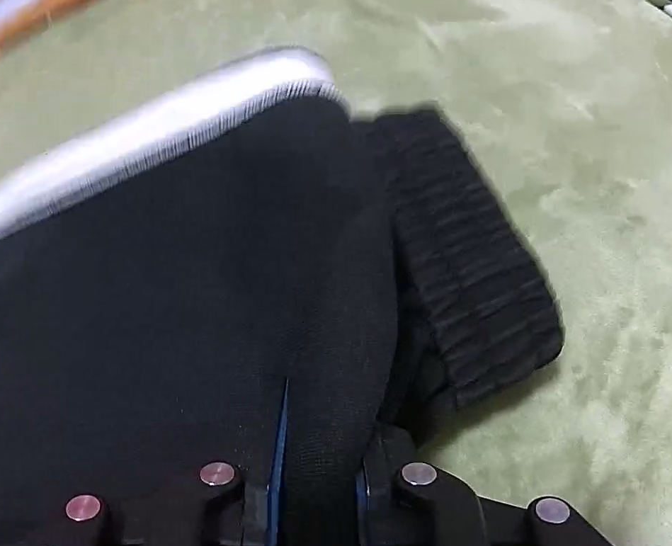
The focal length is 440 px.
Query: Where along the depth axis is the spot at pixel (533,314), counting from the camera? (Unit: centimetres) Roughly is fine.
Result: 15 cm
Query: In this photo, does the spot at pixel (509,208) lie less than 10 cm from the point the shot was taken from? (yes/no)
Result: no
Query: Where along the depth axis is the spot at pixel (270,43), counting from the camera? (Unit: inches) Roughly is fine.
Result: 16 in
